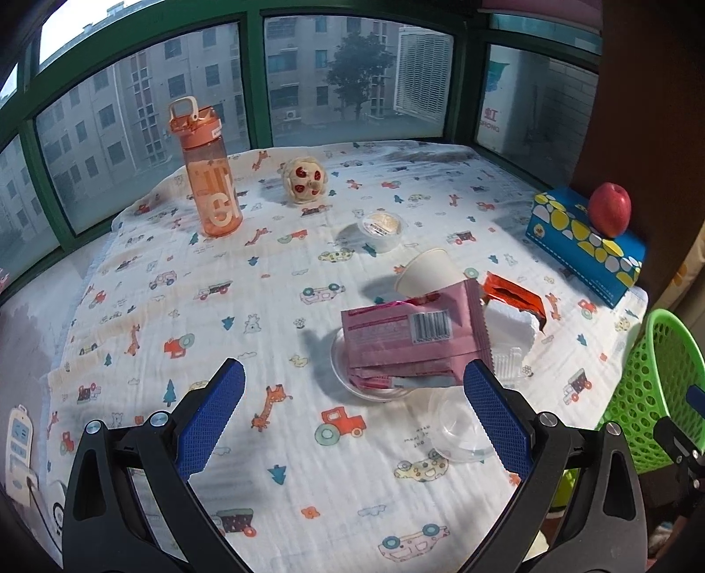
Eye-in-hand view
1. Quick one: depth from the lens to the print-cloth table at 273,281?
338 millimeters
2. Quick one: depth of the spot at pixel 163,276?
346 millimeters
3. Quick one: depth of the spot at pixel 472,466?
179 millimeters
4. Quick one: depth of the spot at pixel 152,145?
440 millimeters
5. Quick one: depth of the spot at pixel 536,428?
62 millimeters
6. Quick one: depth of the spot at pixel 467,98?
657 millimeters
